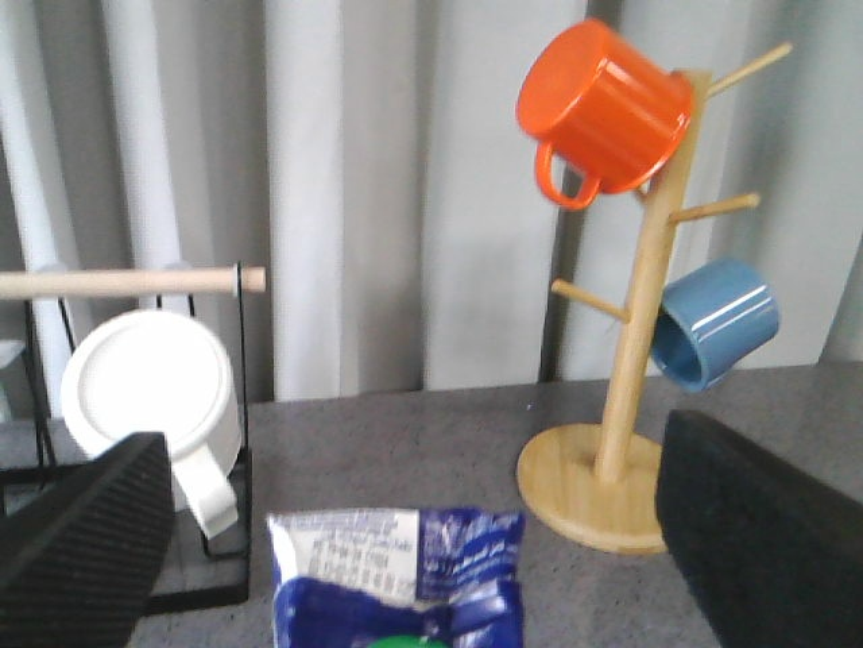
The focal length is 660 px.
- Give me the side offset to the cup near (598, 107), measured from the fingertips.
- 9.0 cm to the right
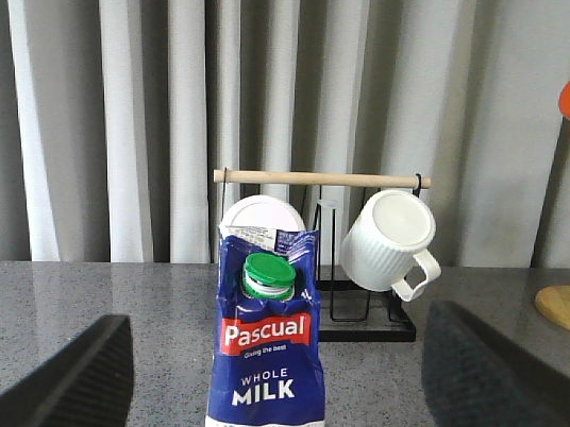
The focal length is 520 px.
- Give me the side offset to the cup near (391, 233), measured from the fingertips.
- 11.0 cm to the right
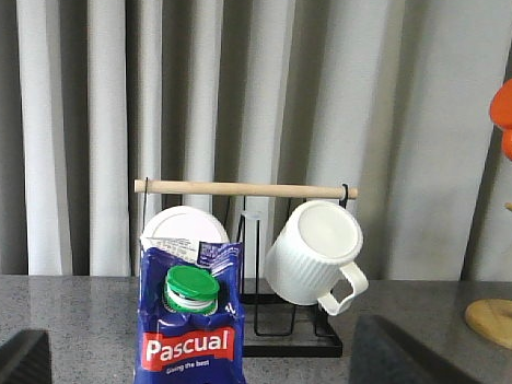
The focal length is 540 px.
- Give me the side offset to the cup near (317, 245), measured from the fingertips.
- 11.0 cm to the right
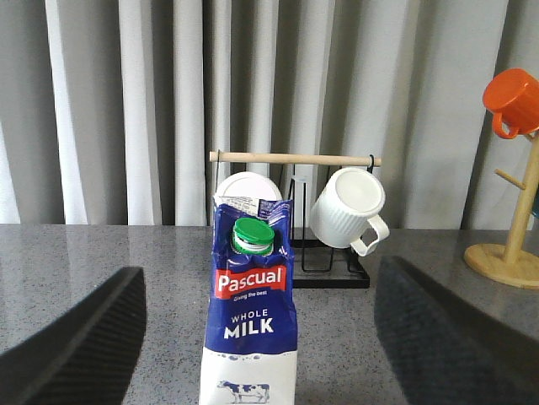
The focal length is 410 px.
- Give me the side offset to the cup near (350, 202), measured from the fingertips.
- 11.0 cm to the right
